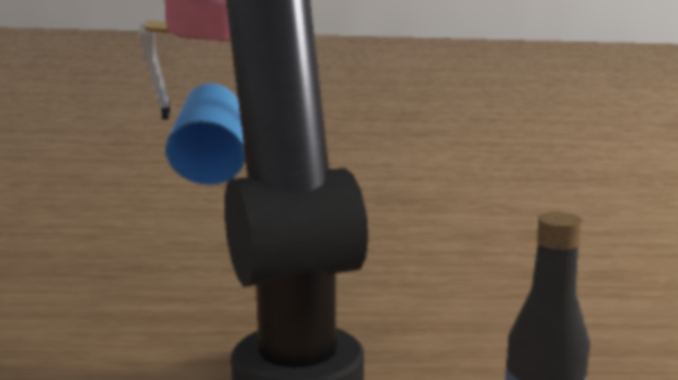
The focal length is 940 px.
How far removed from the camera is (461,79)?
2.289 metres

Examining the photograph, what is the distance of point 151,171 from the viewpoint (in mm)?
1547

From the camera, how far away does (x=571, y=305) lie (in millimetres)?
641

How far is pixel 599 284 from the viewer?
1104 mm

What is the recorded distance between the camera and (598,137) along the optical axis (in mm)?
1775
